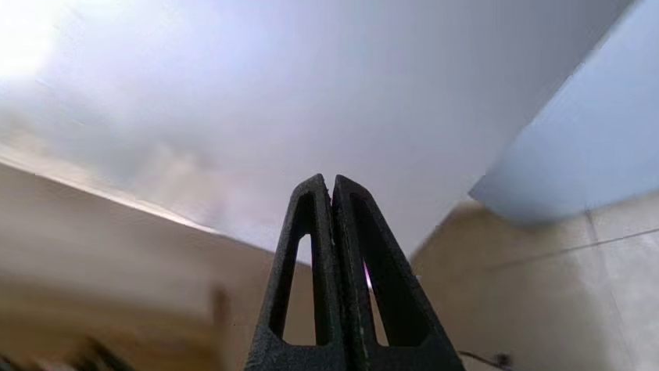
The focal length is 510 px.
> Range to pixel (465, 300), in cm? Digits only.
123.4
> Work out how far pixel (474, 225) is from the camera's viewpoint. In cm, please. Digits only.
127.8
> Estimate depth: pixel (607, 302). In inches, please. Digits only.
41.4
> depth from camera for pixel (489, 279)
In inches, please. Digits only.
47.8
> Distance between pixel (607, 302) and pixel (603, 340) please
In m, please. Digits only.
0.075
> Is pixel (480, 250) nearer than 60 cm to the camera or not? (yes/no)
no
